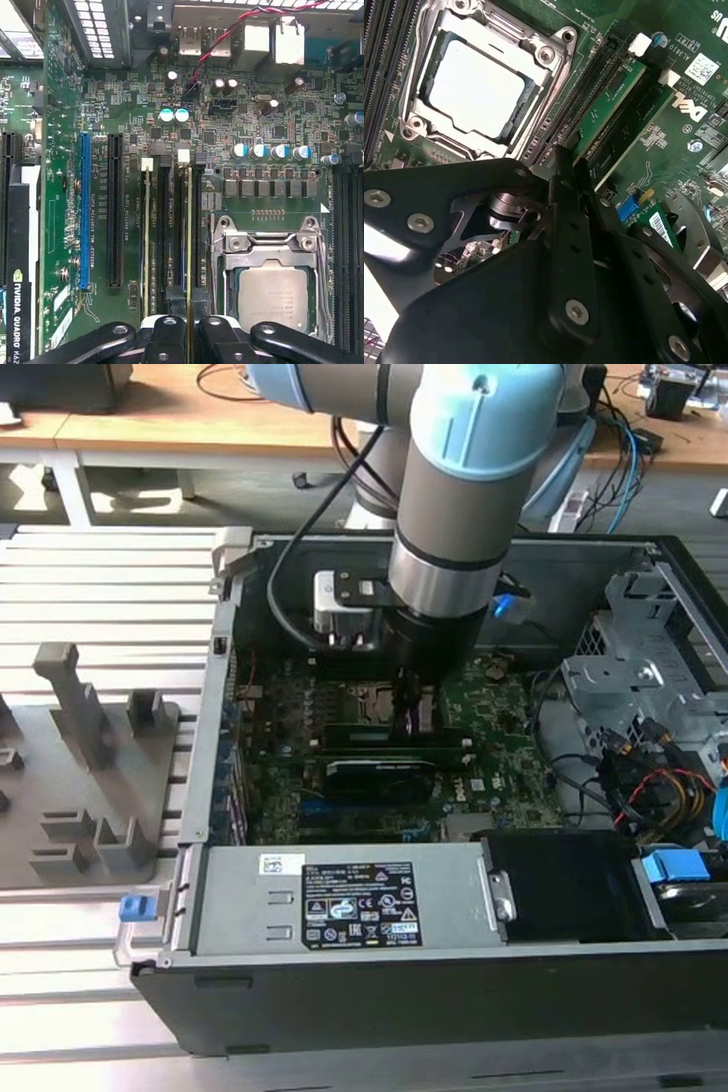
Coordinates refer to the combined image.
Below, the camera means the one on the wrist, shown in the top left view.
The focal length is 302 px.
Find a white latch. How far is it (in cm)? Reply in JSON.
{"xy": [183, 157], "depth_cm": 16.8}
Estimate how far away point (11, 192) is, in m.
0.112
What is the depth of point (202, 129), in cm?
18.9
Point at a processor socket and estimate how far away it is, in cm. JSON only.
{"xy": [273, 280], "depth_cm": 18.2}
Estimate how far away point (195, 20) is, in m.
0.166
